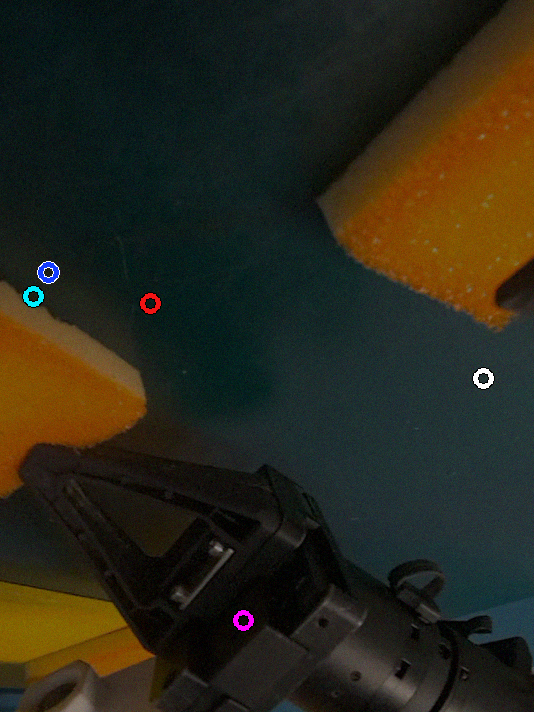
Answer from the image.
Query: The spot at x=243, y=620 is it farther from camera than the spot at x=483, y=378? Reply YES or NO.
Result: NO
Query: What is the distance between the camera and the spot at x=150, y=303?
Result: approximately 18.4 cm
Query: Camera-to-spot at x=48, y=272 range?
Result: approximately 16.5 cm
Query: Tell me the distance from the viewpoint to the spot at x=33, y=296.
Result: approximately 16.9 cm
